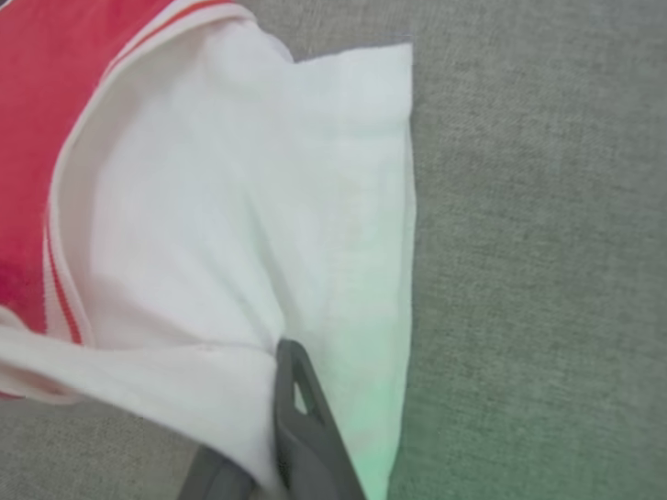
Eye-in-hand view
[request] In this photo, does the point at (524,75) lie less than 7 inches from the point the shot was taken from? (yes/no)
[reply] yes
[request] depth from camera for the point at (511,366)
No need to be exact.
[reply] ~5 inches
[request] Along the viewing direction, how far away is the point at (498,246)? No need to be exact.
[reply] ~5 inches
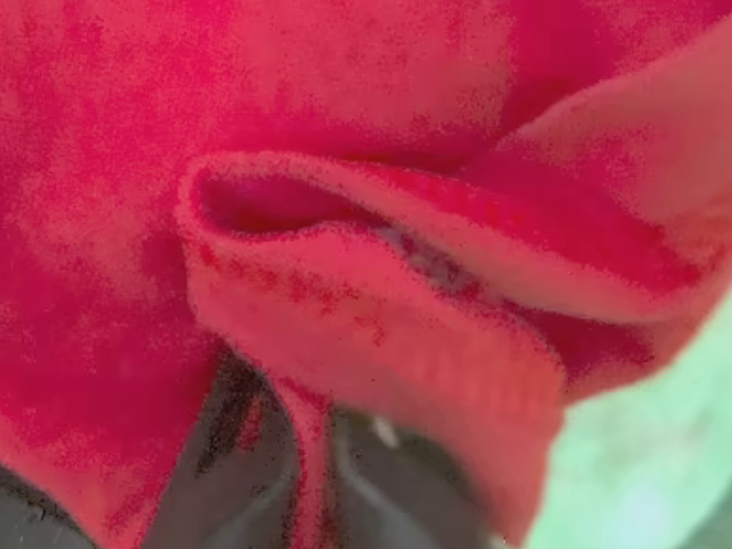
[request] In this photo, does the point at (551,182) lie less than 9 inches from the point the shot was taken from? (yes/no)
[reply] yes
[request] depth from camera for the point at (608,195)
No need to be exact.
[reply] ~4 inches
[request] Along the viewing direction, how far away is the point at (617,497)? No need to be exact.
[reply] ~5 inches
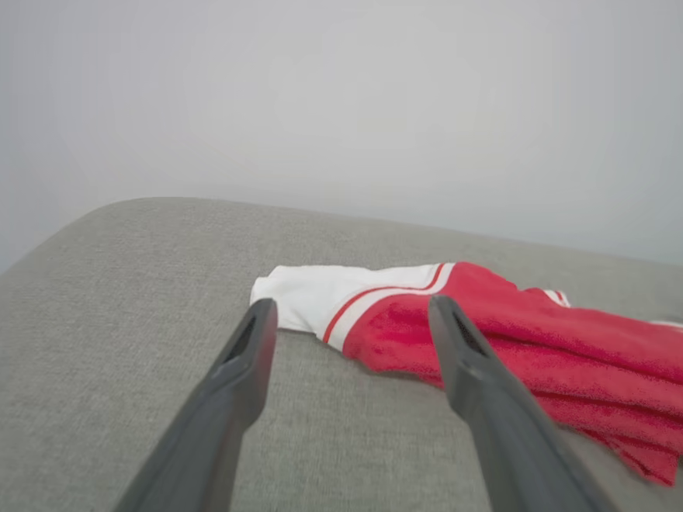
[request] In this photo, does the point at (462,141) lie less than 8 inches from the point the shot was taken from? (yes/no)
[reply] no
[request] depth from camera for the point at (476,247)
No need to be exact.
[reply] ~14 inches
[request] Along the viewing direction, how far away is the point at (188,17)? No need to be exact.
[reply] ~17 inches
